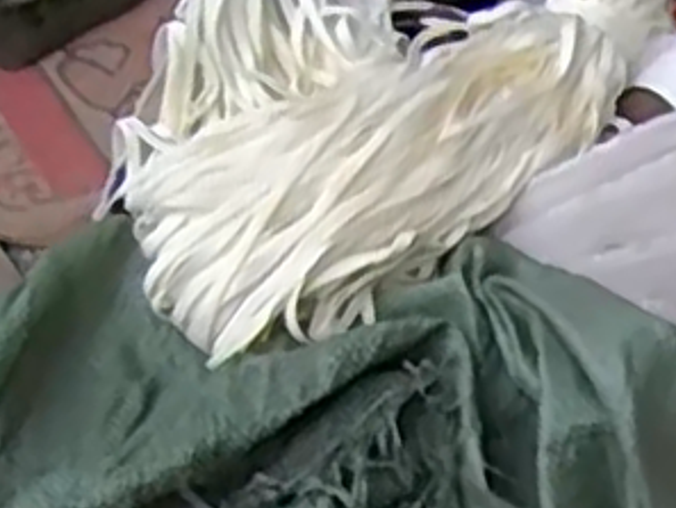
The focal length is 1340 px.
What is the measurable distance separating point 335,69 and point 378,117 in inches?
2.50

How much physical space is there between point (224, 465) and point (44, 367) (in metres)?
0.129

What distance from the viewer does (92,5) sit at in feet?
4.379

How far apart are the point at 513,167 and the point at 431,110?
0.056m

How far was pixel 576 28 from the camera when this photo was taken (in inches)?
32.17

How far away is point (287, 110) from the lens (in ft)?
2.472

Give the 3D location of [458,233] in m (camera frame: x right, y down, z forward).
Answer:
(0.066, -0.011, 0.728)

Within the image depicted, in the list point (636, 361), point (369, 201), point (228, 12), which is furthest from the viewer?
point (228, 12)

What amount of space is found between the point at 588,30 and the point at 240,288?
0.919 ft

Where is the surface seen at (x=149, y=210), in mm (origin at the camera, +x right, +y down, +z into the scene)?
(-106, -24, 753)

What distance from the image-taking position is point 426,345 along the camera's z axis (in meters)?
0.649

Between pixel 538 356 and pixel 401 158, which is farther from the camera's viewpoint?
pixel 401 158

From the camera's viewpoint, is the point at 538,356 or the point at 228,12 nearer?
the point at 538,356

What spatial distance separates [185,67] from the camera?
0.789 meters

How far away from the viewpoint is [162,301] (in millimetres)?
718

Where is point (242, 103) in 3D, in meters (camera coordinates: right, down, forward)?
(-0.054, -0.085, 0.763)

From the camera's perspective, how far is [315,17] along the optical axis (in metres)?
0.796

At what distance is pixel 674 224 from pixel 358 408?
19.7 cm

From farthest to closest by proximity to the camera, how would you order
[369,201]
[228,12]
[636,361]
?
[228,12] > [369,201] > [636,361]

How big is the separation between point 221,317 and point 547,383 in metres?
0.178

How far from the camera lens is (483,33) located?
2.645ft

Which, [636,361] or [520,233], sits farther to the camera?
[520,233]

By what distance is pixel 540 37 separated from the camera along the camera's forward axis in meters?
0.817
